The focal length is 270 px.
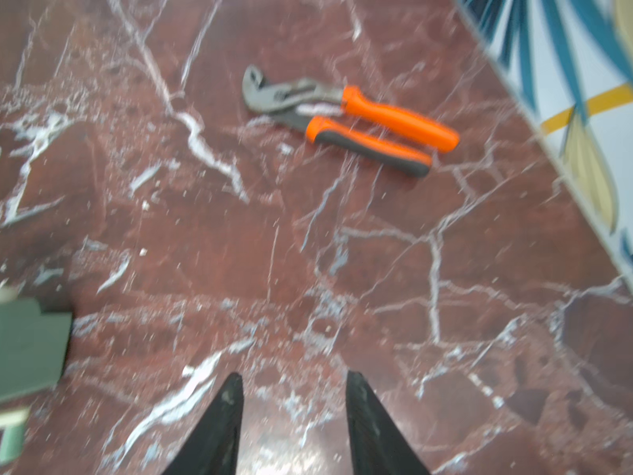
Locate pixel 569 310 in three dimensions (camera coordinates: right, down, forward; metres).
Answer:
(0.198, 0.054, 0.231)

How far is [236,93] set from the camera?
0.261 metres

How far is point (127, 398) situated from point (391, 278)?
0.227 metres

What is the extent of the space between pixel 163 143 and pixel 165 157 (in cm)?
1.4

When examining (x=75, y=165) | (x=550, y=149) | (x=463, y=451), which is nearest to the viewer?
(x=463, y=451)

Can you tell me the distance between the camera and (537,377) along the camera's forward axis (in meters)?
0.218

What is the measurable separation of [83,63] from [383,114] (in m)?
0.317

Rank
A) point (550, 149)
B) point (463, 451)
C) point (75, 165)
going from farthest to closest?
point (550, 149) > point (75, 165) > point (463, 451)

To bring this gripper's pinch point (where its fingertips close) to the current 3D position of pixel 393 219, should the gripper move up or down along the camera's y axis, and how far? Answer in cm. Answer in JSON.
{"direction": "up", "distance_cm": 6.4}

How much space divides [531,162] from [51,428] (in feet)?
1.471

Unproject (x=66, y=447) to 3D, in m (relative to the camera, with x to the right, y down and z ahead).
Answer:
(-0.188, 0.147, 0.185)

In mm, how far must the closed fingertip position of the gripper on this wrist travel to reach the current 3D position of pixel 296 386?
124

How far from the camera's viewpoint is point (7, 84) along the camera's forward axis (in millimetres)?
250

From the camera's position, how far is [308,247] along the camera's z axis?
0.230 meters

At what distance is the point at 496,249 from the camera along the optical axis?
0.239m

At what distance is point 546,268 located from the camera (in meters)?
0.238

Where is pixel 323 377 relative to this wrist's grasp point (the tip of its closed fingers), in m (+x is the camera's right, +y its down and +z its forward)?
(0.012, 0.051, 0.112)

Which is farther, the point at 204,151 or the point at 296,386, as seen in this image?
the point at 204,151

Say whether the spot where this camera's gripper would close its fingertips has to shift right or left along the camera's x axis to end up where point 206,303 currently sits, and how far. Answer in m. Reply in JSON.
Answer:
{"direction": "left", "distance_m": 0.084}

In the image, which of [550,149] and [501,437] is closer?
[501,437]

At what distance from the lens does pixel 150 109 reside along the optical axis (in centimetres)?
25.2

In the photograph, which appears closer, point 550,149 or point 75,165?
point 75,165

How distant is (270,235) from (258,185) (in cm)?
4.6

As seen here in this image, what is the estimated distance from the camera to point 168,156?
0.242m

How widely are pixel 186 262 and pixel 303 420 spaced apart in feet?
0.488

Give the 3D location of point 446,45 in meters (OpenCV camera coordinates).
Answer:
(0.132, -0.185, 0.286)

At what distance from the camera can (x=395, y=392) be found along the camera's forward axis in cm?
20.9
